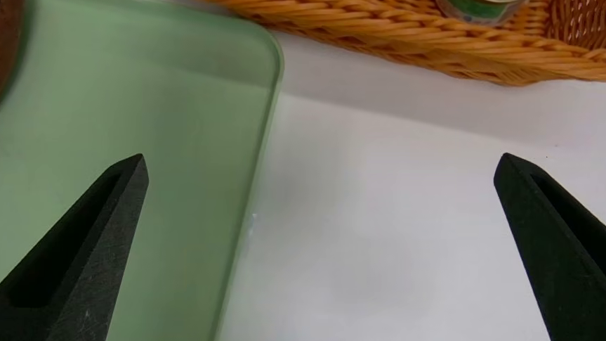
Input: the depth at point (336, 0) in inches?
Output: 9.4 inches.
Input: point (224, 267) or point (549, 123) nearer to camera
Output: Point (224, 267).
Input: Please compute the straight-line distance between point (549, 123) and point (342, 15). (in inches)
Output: 7.3 inches.
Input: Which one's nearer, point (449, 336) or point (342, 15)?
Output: Point (342, 15).
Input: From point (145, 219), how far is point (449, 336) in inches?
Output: 8.1 inches.
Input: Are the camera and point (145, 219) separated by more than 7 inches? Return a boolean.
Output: True
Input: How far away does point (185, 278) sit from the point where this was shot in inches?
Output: 11.1 inches.
